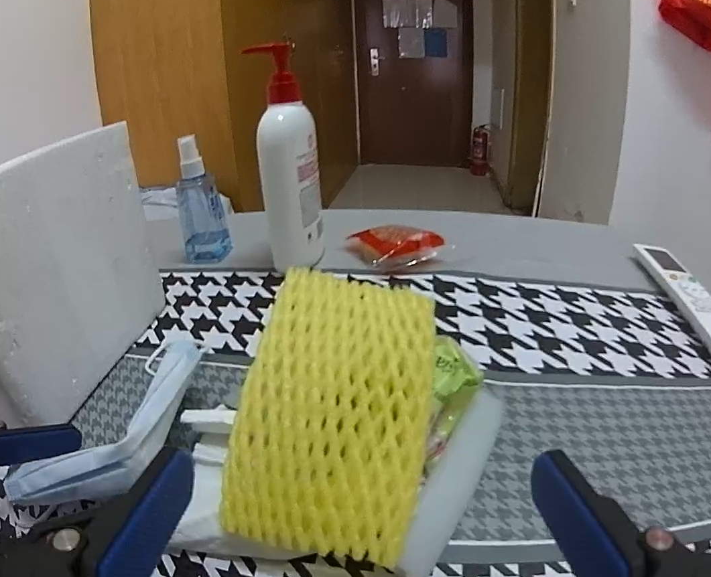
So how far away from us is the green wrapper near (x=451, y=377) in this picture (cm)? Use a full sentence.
The distance between the lens and the green wrapper near (x=451, y=377) is 17.4 centimeters.

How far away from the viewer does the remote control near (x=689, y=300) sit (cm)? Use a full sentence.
From the viewpoint of this photo, the remote control near (x=689, y=300) is 26.4 centimeters away.

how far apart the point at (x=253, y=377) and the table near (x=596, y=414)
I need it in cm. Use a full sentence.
Taking depth into account, the point at (x=253, y=377) and the table near (x=596, y=414) are 18.6 centimeters apart.

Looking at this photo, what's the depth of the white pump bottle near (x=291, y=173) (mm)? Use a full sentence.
From where the picture was taken, the white pump bottle near (x=291, y=173) is about 310 millimeters away.

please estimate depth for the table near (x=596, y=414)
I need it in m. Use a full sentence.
Measured from the camera, the table near (x=596, y=414) is 0.198 meters away.

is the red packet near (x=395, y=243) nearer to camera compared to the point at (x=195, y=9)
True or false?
true

